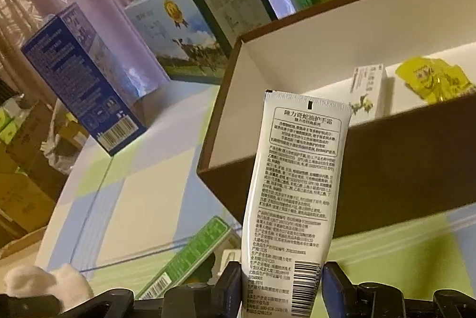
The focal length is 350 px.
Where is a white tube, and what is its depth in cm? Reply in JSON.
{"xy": [297, 198], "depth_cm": 12.0}
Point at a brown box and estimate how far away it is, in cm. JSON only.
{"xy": [473, 160], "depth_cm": 23.5}
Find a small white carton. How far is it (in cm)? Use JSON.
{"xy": [371, 91], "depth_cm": 38.1}
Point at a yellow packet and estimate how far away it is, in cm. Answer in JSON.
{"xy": [430, 79], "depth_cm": 36.3}
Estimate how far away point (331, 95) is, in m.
0.45
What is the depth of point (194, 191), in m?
0.45
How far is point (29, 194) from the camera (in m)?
1.01
